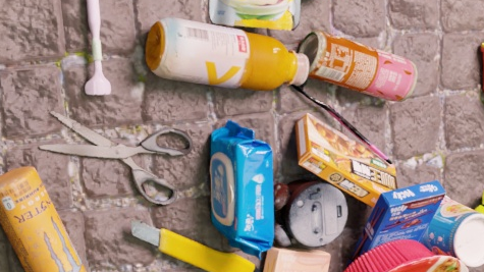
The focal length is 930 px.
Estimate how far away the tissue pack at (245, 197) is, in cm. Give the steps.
Endpoints: (244, 126), (244, 252)
True span ≈ 14.7 cm
Span in pixels = 252 − 126 = 126 px
Depth = focal length × true span ÷ span in pixels = 930 × 14.7 ÷ 126 = 108.5 cm
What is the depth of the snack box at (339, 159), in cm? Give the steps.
Endpoints: (294, 127), (396, 188)
True span ≈ 14.8 cm
Span in pixels = √((396 − 294)² + (188 − 127)²) = 119 px
Depth = focal length × true span ÷ span in pixels = 930 × 14.8 ÷ 119 = 115.7 cm
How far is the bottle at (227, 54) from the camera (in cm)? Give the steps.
Endpoints: (145, 44), (309, 72)
True span ≈ 19.1 cm
Span in pixels = √((309 − 145)² + (72 − 44)²) = 166 px
Depth = focal length × true span ÷ span in pixels = 930 × 19.1 ÷ 166 = 107.0 cm
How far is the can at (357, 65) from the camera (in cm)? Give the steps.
Endpoints: (297, 49), (415, 84)
True span ≈ 15.3 cm
Span in pixels = √((415 − 297)² + (84 − 49)²) = 123 px
Depth = focal length × true span ÷ span in pixels = 930 × 15.3 ÷ 123 = 115.7 cm
